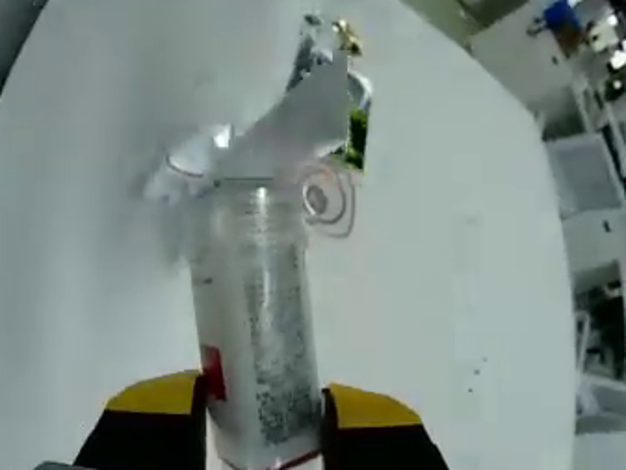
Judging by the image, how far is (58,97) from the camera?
26.2 cm

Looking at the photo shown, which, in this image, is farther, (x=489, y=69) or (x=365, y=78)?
(x=489, y=69)

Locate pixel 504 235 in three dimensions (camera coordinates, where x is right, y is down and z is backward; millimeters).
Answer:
(355, 6, -667)

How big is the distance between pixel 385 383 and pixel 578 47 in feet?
10.075

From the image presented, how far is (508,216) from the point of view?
0.697 m

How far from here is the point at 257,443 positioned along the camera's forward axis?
0.314ft

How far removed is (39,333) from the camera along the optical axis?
0.727ft

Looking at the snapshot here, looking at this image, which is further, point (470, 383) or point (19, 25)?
point (470, 383)

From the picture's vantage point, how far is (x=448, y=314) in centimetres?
50.3

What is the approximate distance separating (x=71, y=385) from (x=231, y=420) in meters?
0.204

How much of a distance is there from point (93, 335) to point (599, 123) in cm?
303.0

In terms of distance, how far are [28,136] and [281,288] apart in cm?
27.0

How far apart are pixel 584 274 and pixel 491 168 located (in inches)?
74.68

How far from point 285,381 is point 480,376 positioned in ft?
1.734

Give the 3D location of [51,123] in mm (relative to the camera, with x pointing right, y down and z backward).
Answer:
(-209, -87, -256)

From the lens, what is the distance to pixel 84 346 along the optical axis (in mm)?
240

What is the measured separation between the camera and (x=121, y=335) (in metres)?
0.260

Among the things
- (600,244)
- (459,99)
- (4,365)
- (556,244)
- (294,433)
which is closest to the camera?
(294,433)

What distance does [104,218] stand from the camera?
27.1 cm

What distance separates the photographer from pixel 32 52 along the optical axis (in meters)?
0.251

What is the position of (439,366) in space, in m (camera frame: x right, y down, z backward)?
(0.164, 0.170, -0.468)

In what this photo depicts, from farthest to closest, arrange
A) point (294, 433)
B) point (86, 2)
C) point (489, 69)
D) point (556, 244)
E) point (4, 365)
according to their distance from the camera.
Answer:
point (489, 69)
point (556, 244)
point (86, 2)
point (4, 365)
point (294, 433)

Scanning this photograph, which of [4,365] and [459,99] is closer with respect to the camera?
[4,365]
